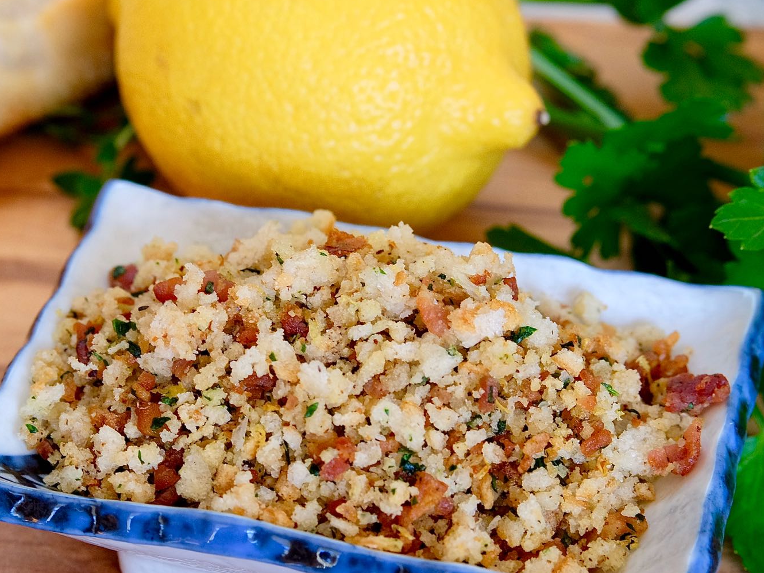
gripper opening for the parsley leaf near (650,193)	3.4 cm
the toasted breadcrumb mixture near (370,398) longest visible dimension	10.5 cm
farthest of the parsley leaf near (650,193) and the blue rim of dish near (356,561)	the parsley leaf
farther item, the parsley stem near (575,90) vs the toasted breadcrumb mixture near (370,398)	the parsley stem
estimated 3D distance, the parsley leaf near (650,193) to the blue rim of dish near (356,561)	12.7 cm
